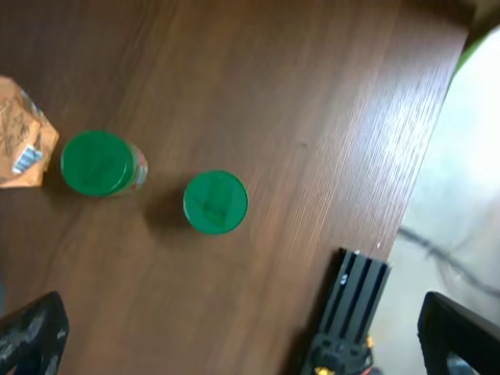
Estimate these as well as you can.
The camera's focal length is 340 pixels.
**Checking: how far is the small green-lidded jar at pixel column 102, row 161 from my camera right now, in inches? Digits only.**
13.3

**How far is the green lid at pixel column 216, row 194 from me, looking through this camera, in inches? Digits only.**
13.4

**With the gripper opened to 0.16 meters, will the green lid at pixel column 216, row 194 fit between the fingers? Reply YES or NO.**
YES.

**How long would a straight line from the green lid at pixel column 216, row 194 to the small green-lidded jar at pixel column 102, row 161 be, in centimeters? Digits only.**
11.8

